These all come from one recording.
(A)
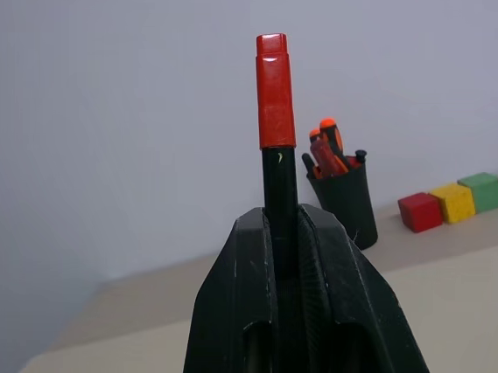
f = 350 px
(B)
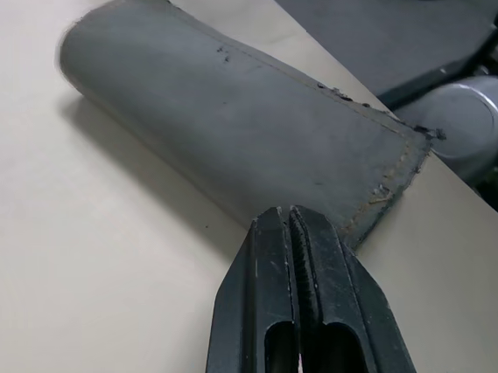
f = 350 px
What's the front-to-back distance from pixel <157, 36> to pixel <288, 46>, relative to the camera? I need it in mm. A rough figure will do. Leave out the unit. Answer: 43
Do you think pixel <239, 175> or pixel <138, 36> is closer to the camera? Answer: pixel <239, 175>
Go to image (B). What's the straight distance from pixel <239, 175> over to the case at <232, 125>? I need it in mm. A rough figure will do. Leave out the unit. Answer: 19
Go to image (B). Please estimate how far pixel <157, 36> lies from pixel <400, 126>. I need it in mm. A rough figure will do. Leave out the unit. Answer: 104
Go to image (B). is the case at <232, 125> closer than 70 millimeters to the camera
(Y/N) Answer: N.
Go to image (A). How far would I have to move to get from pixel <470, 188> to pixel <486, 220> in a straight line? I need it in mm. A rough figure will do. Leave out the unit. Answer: 47
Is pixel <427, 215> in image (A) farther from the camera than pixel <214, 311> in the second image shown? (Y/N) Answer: Y.
